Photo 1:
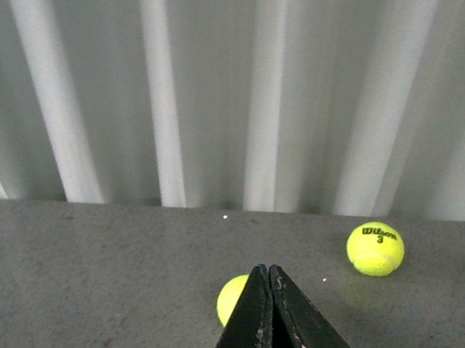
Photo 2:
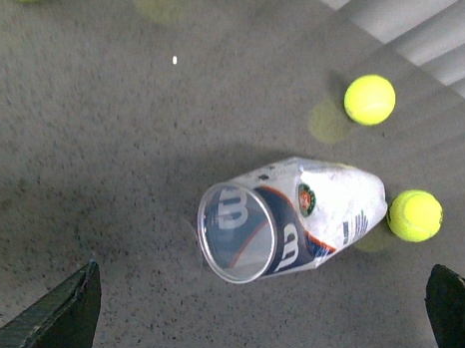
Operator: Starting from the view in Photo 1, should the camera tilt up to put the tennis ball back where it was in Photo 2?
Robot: No.
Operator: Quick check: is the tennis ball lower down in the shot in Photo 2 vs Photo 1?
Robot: No.
